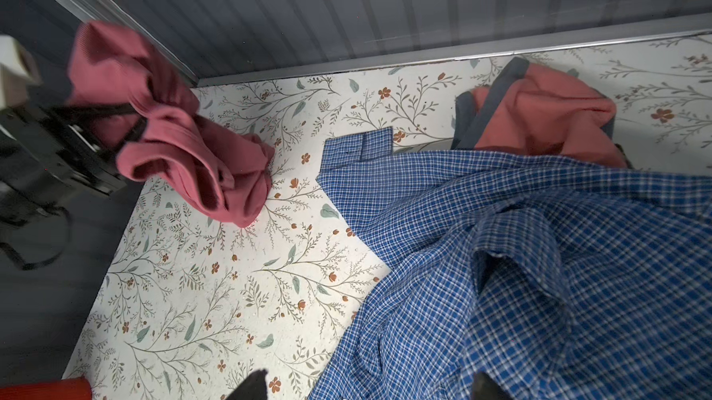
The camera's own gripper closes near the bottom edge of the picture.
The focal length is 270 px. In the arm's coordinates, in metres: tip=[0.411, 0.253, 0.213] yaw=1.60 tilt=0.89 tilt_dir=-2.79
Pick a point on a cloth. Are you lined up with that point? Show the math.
Cloth: pixel (211, 163)
Spot straight below the gripper: (430, 361)
Error right in the picture ≈ -0.210 m
Error up in the picture ≈ 0.186 m
Picture right, in the arm's axes = (cos(yaw), sin(yaw)) = (cos(1.60), sin(1.60)) = (-0.029, 1.000)
Picture up, in the arm's axes = (-sin(yaw), cos(yaw)) = (-1.000, -0.029)
Move = error right · picture right + error up · picture up = -0.210 · (-0.029, 1.000) + 0.186 · (-1.000, -0.029) = (-0.180, -0.215) m
Goal = tip + move = (0.411, 0.253) + (-0.180, -0.215) = (0.231, 0.038) m
Length of the move = √((-0.180)² + (-0.215)²) = 0.280 m
Lined up (within 0.02 m)? 0.280 ≥ 0.02, so no
